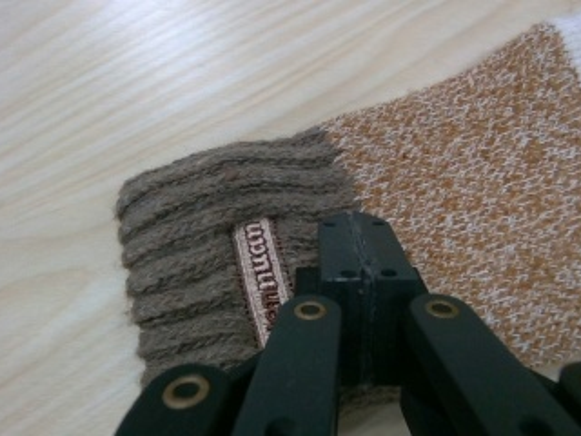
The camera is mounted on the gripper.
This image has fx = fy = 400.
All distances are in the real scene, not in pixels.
### Straight-line distance, the spot at column 200, row 122 to the spot at column 204, row 149? Reply in plain English.
Roughly 1.2 cm in a straight line.

### How far away does the grey-brown ribbed cuff at column 198, row 246 sit from the point where this was shot? Reply in plain English.
Maybe 10.6 cm.

### Compare the depth of the small woven label at column 264, row 273 and the spot at column 200, row 122; which is closer to the camera? Reply in plain English.
It looks like the small woven label at column 264, row 273 is nearer.

### The spot at column 491, row 80 or the spot at column 160, row 247: which one is nearer the camera? Reply in plain English.
The spot at column 160, row 247 sits closer.

